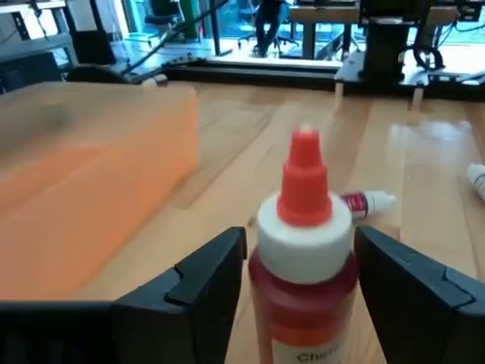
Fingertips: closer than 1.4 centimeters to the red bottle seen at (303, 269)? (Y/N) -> N.
